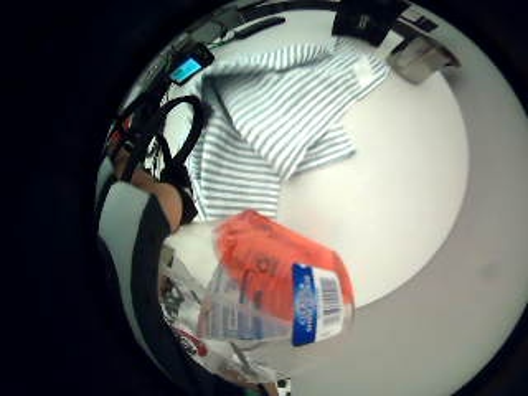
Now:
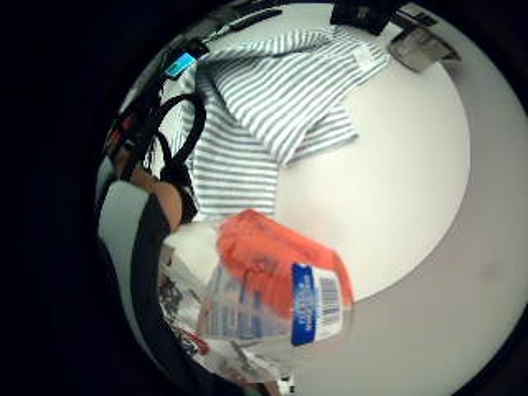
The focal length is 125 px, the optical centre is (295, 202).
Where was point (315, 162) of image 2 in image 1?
[316, 177]
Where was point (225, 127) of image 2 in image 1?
[231, 142]
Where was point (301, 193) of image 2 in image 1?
[302, 205]
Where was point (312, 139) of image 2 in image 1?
[313, 155]
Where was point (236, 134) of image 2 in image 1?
[241, 149]
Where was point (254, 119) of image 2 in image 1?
[259, 135]
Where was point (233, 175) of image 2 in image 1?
[237, 187]
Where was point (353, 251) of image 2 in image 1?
[352, 258]
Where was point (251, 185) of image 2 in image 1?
[254, 197]
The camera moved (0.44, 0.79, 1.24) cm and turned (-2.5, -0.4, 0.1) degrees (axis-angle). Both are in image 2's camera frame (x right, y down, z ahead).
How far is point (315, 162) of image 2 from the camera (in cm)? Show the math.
Same point in image 1: (316, 177)
Lens distortion: small
Without the rotation = (316, 177) rotated by (2.5, 0.4, -0.1) degrees = (317, 171)
Disparity in y = 171 − 162 = 9 px, too small to triangulate
Estimated depth ≈ 15.2 cm
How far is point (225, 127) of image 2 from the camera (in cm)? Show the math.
Same point in image 1: (231, 142)
Lens distortion: too large to triangulate
Estimated depth ≈ 14.2 cm
